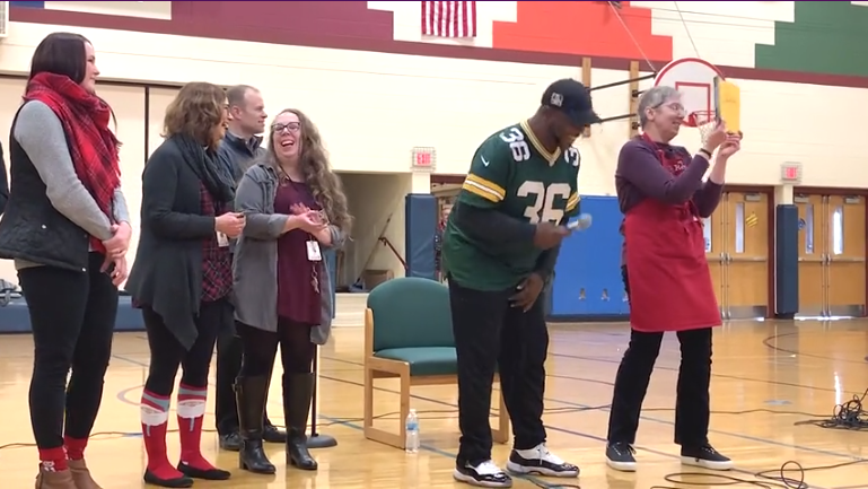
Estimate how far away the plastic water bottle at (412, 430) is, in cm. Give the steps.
Edges: (412, 408), (412, 452)
Real size ≈ 18.4 cm
Apparent size = 452 - 408 = 44 px
Focal length ≈ 940 px
Depth = focal length · real size / apparent size = 940 · 18.4 / 44 = 393.1 cm
